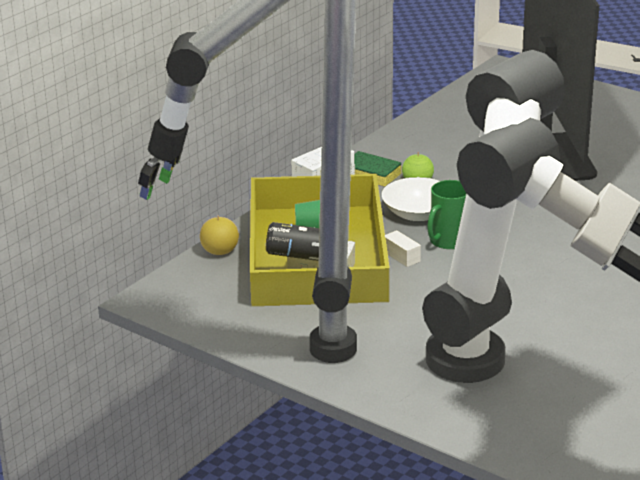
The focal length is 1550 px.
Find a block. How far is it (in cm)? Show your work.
Pixel: (402, 248)
Edges: (386, 239), (419, 259)
Apparent size = sqrt((419 - 386)^2 + (259 - 239)^2) = 39 px
Actual size ≈ 7.7 cm
Depth = focal length * actual size / apparent size = 1550 * 7.7 / 39 = 306.0 cm
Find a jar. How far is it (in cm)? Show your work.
Pixel: (293, 241)
Edges: (291, 256), (295, 225)
Apparent size = sqrt((295 - 291)^2 + (256 - 225)^2) = 31 px
Actual size ≈ 5.8 cm
Depth = focal length * actual size / apparent size = 1550 * 5.8 / 31 = 290.0 cm
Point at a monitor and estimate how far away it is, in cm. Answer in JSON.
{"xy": [575, 59], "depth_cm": 311.8}
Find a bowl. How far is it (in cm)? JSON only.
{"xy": [409, 198], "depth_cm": 324.7}
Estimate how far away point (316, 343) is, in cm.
273.6
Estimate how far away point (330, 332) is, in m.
2.727
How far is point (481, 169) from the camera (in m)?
2.294
